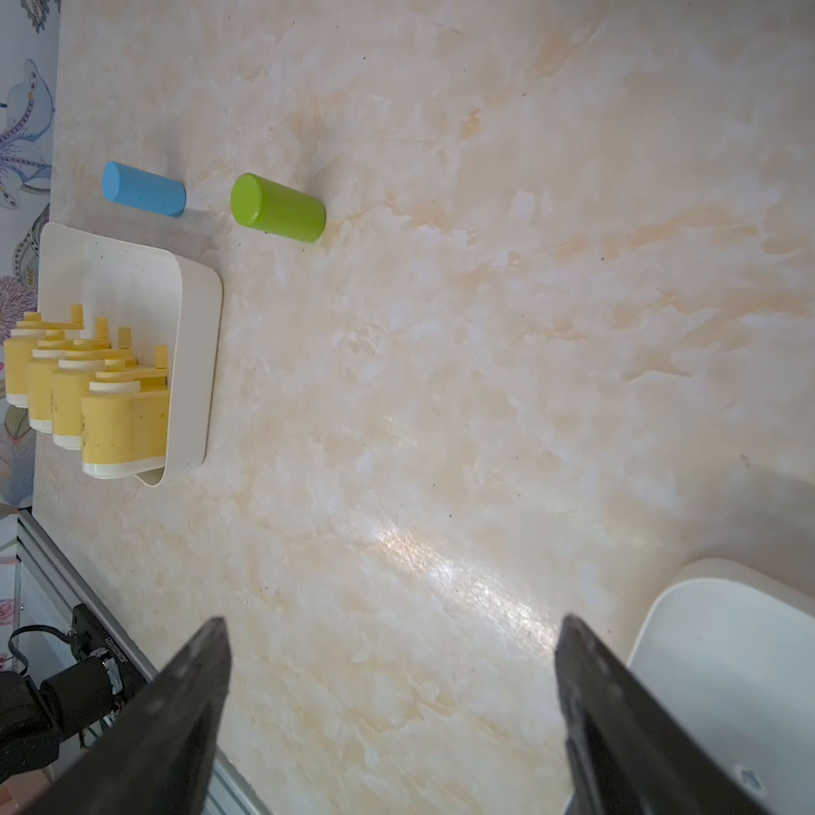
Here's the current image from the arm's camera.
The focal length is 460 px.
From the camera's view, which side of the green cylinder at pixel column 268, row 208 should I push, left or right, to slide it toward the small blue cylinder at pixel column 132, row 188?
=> right
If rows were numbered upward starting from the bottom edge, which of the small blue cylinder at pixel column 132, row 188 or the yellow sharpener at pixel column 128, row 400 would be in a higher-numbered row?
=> the small blue cylinder
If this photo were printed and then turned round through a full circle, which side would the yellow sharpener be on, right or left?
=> left
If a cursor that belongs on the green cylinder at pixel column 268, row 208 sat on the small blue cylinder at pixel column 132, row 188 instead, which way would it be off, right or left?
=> left
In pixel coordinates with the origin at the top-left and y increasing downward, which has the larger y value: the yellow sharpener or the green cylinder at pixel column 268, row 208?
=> the yellow sharpener
